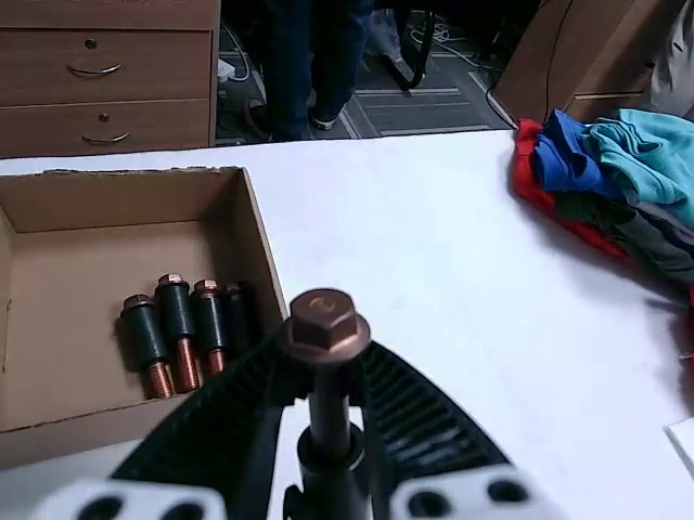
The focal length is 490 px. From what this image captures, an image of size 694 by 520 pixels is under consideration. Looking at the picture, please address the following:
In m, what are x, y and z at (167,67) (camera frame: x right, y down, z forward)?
(-0.430, -0.458, 1.172)

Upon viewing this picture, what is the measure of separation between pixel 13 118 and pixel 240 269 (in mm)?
1090

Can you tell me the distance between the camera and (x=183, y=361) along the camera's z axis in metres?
0.288

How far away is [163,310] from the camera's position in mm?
303

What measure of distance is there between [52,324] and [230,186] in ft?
0.469

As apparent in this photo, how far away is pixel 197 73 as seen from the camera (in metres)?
1.212

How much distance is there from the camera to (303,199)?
41.3cm

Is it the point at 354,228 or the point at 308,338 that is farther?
the point at 354,228

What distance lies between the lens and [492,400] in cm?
33.3

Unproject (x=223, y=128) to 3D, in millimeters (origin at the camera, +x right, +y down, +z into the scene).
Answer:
(-414, -439, 1638)

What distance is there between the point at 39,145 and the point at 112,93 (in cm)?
22.9

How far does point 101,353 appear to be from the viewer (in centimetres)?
29.1

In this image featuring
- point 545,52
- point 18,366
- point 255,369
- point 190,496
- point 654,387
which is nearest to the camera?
point 190,496

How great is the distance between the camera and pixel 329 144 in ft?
1.534

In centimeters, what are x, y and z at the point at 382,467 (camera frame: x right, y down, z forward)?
(0.6, 3.5, 8.2)

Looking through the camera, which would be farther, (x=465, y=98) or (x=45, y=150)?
(x=465, y=98)

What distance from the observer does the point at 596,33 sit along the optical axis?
174.0cm

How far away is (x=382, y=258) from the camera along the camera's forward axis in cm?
39.2

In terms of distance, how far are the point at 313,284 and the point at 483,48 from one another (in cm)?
256.8

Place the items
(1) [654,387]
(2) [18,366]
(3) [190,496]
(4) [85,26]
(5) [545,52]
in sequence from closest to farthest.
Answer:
(3) [190,496], (2) [18,366], (1) [654,387], (4) [85,26], (5) [545,52]

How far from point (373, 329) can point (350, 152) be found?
196 mm

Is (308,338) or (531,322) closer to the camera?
(308,338)

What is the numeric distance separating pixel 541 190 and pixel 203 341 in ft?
1.086
